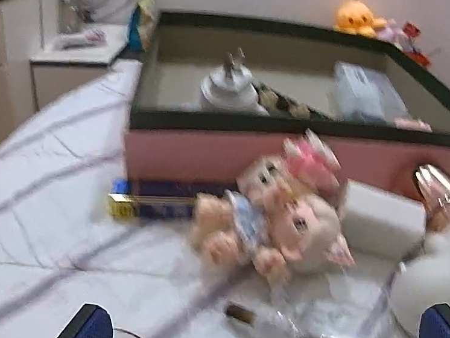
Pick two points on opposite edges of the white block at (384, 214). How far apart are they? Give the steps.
Actual size ~ 3.8 cm
Edge pixels: (371, 255), (392, 193)
Apparent size = sqrt((392 - 371)**2 + (255 - 193)**2) = 65 px
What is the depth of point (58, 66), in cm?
103.6
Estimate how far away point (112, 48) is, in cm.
111.8
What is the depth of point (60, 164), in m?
0.222
